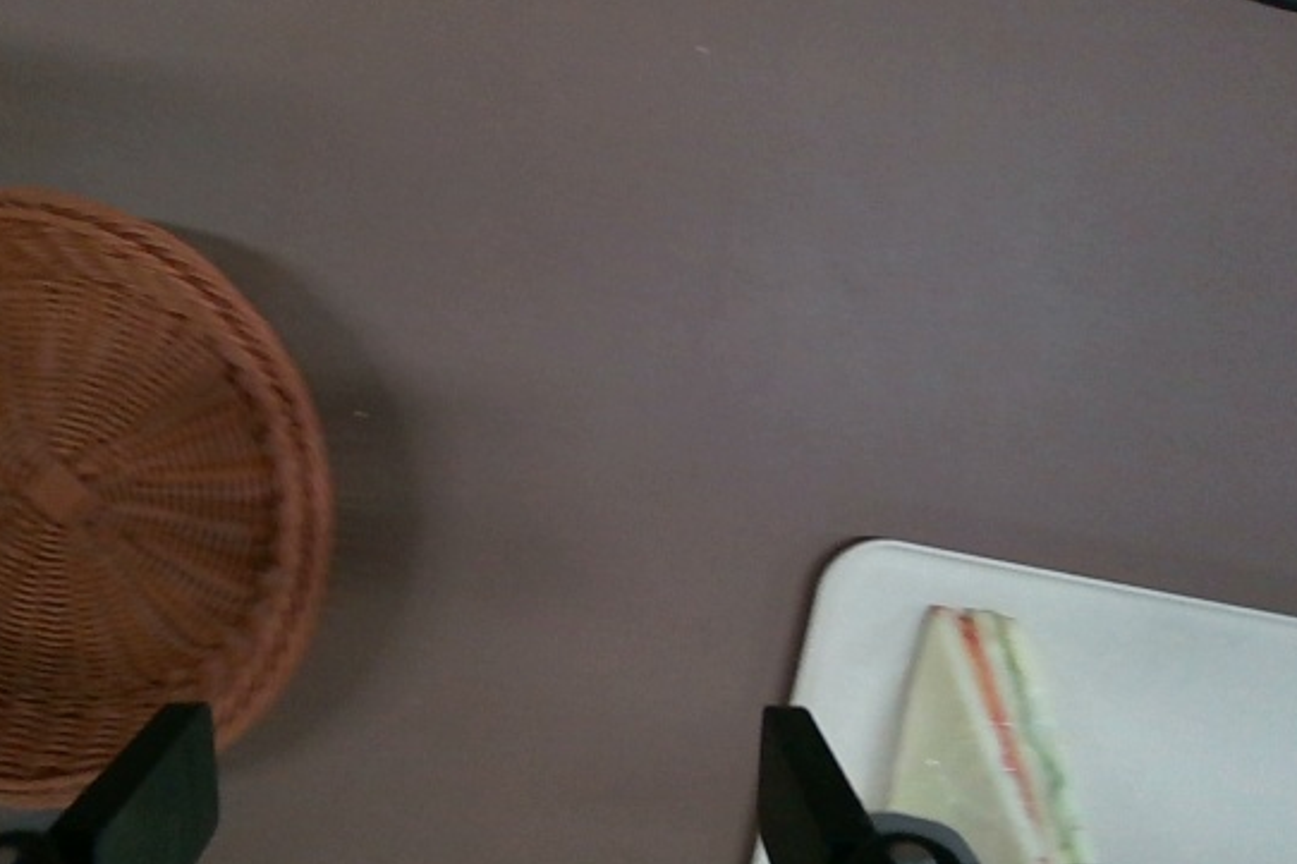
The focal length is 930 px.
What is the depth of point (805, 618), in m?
0.486
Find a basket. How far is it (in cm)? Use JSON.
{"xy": [65, 503], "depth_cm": 47.0}
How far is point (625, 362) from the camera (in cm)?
47.3
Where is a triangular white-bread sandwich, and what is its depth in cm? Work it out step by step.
Position in the image: (979, 767)
Endpoints: (893, 777), (1052, 735)
Span in pixels = √((1052 − 893)² + (777 − 735)²) = 164 px
Physical span ≈ 8.6 cm
Depth = focal length × physical span / span in pixels = 930 × 8.6 / 164 = 48.8 cm
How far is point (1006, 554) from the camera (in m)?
0.480
